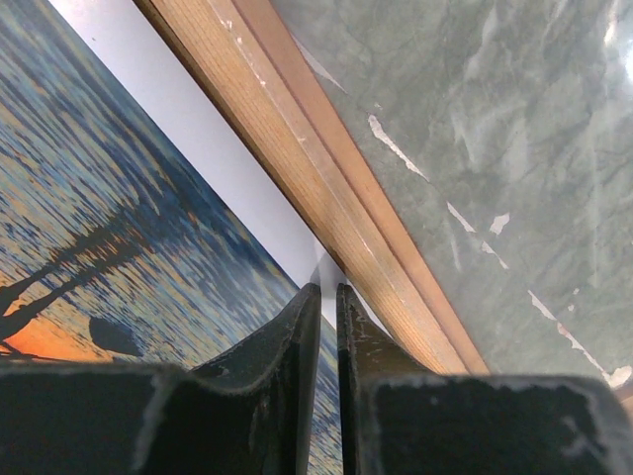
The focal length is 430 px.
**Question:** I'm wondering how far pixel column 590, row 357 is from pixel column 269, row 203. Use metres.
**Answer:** 0.170 m

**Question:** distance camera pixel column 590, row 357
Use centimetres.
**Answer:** 19.2 cm

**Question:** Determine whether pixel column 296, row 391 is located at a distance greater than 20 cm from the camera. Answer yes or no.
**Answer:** No

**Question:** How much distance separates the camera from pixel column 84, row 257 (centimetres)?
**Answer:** 13.8 cm

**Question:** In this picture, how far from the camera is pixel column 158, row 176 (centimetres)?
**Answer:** 12.6 cm

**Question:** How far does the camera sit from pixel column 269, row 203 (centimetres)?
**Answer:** 13.4 cm

